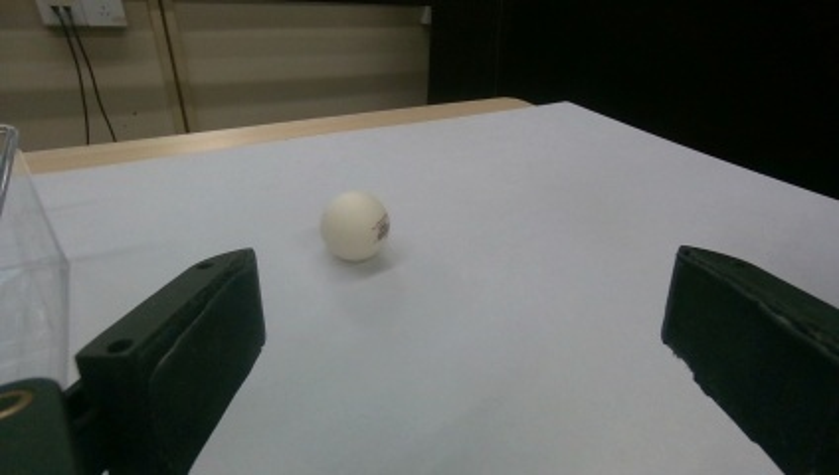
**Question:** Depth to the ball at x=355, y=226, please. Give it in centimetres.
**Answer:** 23.3 cm.

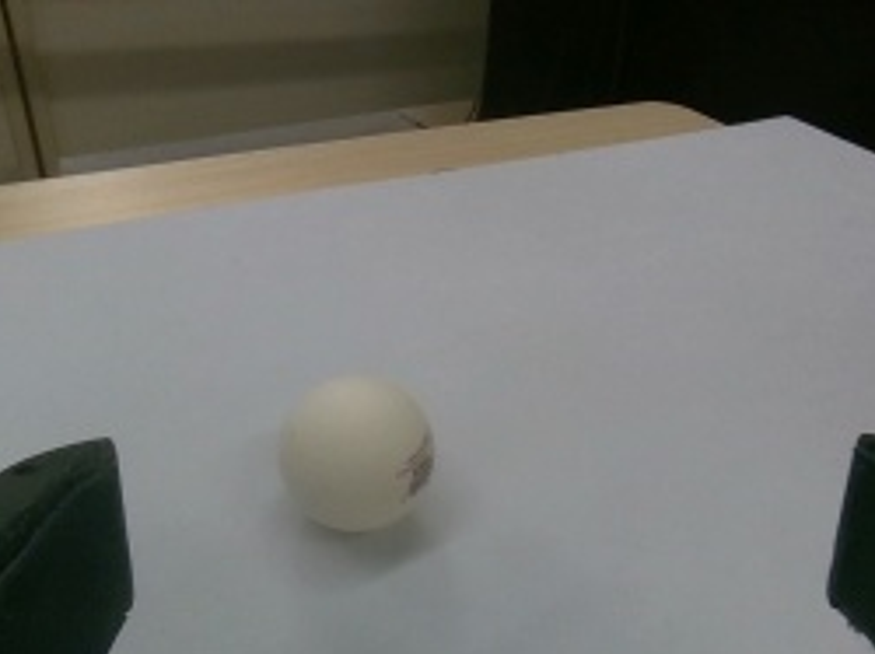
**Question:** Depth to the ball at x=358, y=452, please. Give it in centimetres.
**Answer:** 17.9 cm.

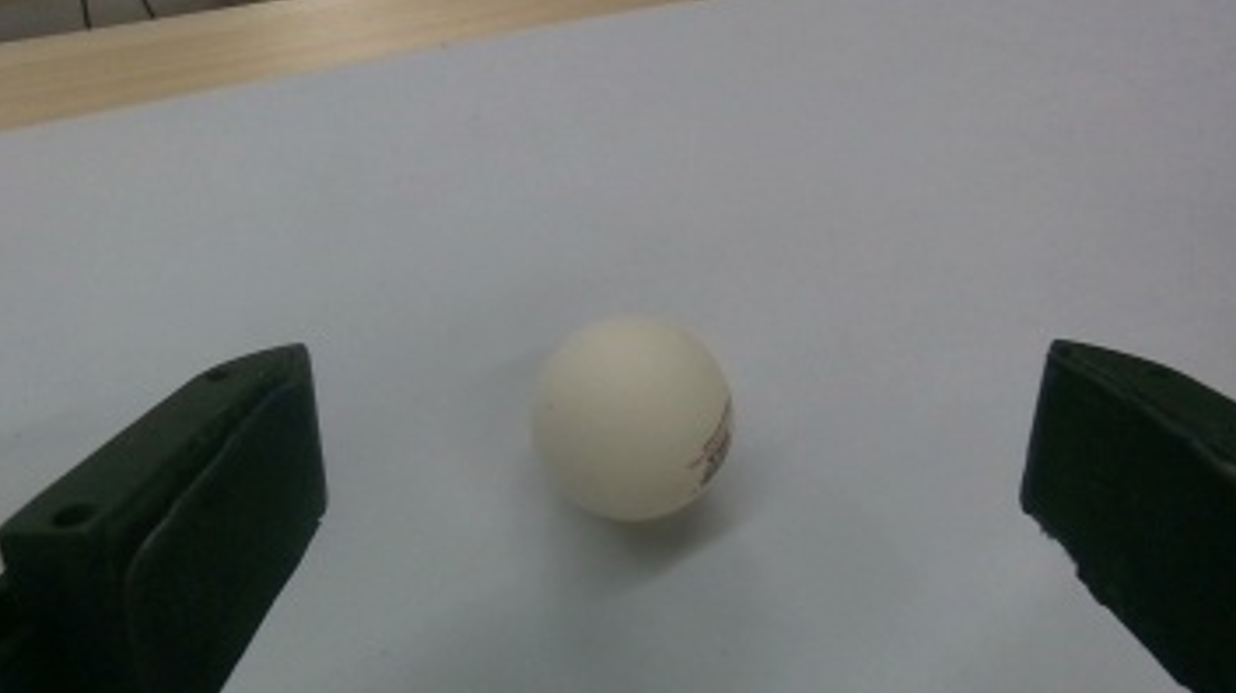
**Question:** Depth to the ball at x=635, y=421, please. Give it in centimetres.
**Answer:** 13.4 cm.

